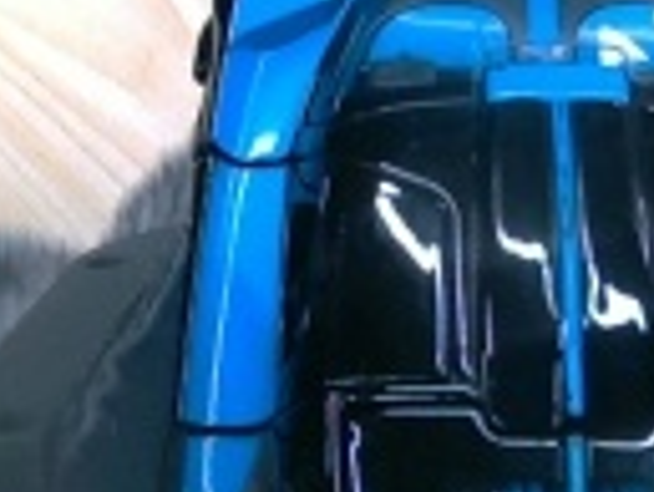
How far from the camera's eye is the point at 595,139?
82 millimetres

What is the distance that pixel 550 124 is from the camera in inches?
3.25

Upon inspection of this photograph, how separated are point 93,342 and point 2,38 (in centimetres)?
22.9

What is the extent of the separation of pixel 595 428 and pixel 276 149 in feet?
0.105

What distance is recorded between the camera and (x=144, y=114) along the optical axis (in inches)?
10.26

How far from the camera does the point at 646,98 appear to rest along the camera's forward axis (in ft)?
0.273

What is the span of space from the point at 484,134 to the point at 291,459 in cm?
2.8

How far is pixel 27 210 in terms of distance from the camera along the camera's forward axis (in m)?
0.252

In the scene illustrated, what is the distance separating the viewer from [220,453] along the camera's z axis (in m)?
0.082

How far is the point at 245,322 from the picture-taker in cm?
8.1

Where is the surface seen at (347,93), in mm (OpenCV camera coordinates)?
(2, -12, 88)

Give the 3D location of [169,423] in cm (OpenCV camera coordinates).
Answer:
(-1.1, 1.3, 8.2)

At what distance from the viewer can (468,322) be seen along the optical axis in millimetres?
79

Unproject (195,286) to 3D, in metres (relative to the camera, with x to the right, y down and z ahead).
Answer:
(-0.009, 0.003, 0.082)

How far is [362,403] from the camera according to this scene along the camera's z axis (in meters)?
0.080

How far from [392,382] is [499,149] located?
0.063 ft
